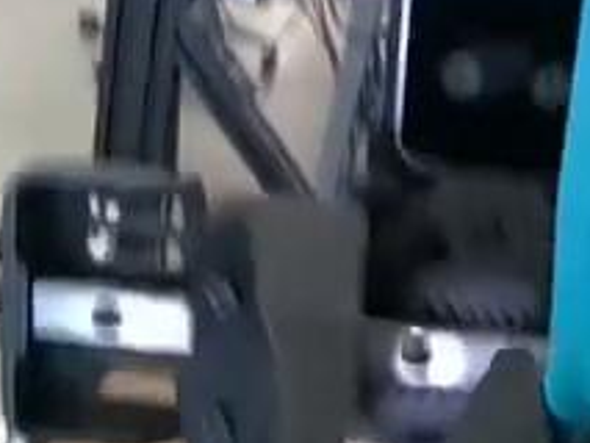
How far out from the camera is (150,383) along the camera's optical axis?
193 mm

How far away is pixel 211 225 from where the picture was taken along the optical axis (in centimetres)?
17.0

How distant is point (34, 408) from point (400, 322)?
0.075 meters

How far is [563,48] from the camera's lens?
0.170 meters

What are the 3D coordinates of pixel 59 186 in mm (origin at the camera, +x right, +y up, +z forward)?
(-44, 7, 188)

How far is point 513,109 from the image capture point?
17.7 centimetres

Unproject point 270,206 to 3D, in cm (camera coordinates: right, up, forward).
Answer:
(-0.3, 0.3, 15.6)

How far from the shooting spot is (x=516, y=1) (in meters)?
0.168

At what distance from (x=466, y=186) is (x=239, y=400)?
64 mm

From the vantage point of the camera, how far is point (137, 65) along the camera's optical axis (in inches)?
20.62

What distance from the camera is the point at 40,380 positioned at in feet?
0.630

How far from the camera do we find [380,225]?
0.182m

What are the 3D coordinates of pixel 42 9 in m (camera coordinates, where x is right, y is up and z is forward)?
(-0.820, 0.714, 3.297)

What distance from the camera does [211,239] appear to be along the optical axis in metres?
0.168
